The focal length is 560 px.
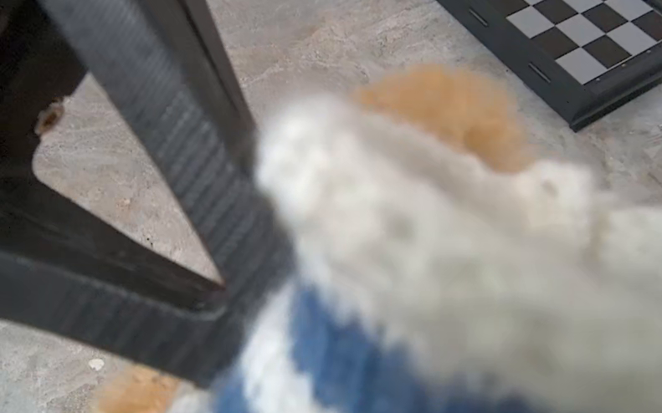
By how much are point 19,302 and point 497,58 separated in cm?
48.1

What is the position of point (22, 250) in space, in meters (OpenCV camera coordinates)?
(-0.039, 0.005, 0.069)

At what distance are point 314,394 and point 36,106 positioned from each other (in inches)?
2.75

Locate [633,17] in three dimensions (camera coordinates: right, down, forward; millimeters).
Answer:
(243, -142, 472)

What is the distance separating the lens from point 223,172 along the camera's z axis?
2.49 inches

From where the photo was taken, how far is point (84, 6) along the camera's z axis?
0.197 ft

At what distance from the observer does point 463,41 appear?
1.666ft

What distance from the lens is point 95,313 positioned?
6.9 cm

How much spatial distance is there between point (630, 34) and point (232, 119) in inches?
18.85

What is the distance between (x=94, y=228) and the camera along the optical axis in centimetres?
8.5

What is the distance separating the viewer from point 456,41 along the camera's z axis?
1.665 ft

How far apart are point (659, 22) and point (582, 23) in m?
0.062

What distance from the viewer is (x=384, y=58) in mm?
495

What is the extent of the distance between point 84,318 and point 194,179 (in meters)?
0.023

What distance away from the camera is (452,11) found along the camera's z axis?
52.4cm

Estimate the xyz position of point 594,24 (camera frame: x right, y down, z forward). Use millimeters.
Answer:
(210, -135, 467)

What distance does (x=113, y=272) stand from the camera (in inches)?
2.82
